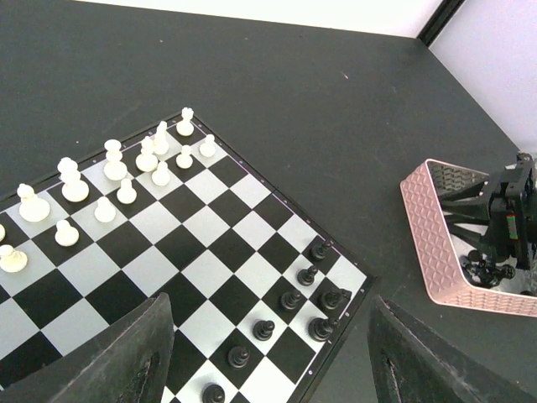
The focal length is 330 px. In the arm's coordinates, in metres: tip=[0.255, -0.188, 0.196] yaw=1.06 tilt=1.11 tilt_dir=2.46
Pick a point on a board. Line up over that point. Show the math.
Board: at (215, 239)
Going straight down, the gripper lands at: (192, 390)
Offset right in the image ≈ 0.003 m
Offset up in the image ≈ 0.120 m
Image right, in the arm's axes = (cos(yaw), sin(yaw)) = (cos(1.06), sin(1.06)) = (0.489, 0.872)
Image up, in the arm's axes = (-sin(yaw), cos(yaw)) = (-0.872, 0.489)
Move = offset right · image right + offset up · image up = 0.003 · (0.489, 0.872) + 0.120 · (-0.872, 0.489) = (-0.103, 0.061) m
New position = tip + move = (0.255, -0.188) + (-0.103, 0.061) = (0.152, -0.127) m
Distance to move = √((-0.103)² + 0.061²) = 0.120 m
Already lined up (within 0.02 m)? 0.120 ≥ 0.02, so no
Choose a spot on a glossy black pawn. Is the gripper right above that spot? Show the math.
Glossy black pawn: at (239, 354)
Going straight down, the gripper lands at: (192, 390)
Offset right in the image ≈ 0.030 m
Offset up in the image ≈ 0.024 m
Image right, in the arm's axes = (cos(yaw), sin(yaw)) = (cos(1.06), sin(1.06)) = (0.489, 0.872)
Image up, in the arm's axes = (-sin(yaw), cos(yaw)) = (-0.872, 0.489)
Move = offset right · image right + offset up · image up = 0.030 · (0.489, 0.872) + 0.024 · (-0.872, 0.489) = (-0.006, 0.038) m
New position = tip + move = (0.255, -0.188) + (-0.006, 0.038) = (0.249, -0.150) m
Distance to move = √((-0.006)² + 0.038²) = 0.038 m
Lined up (within 0.02 m)? 0.038 ≥ 0.02, so no
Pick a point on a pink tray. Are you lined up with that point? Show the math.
Pink tray: at (445, 172)
Going straight down, the gripper lands at: (192, 390)
Offset right in the image ≈ 0.284 m
Offset up in the image ≈ 0.259 m
Image right, in the arm's axes = (cos(yaw), sin(yaw)) = (cos(1.06), sin(1.06)) = (0.489, 0.872)
Image up, in the arm's axes = (-sin(yaw), cos(yaw)) = (-0.872, 0.489)
Move = offset right · image right + offset up · image up = 0.284 · (0.489, 0.872) + 0.259 · (-0.872, 0.489) = (-0.087, 0.374) m
New position = tip + move = (0.255, -0.188) + (-0.087, 0.374) = (0.168, 0.186) m
Distance to move = √((-0.087)² + 0.374²) = 0.384 m
Lined up (within 0.02 m)? 0.384 ≥ 0.02, so no
